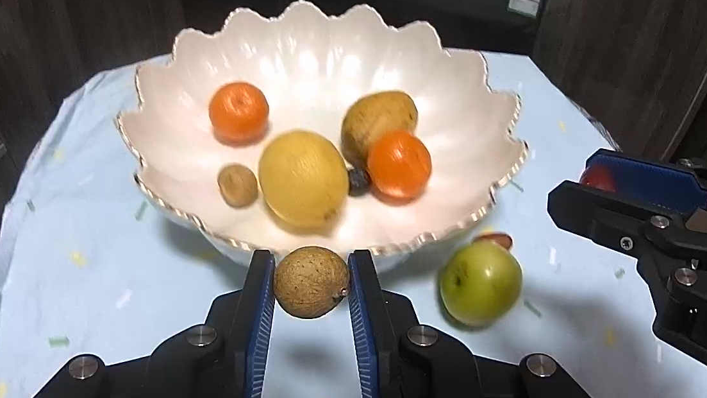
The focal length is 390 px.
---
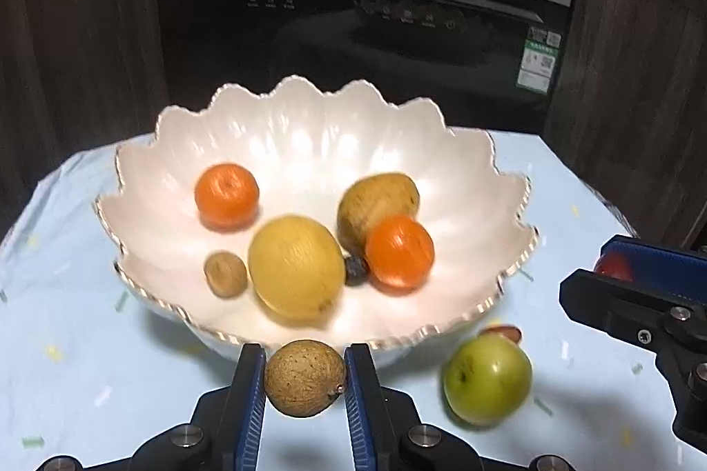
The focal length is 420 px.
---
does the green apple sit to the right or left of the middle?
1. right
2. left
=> 1
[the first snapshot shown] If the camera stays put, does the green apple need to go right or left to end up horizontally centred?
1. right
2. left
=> 2
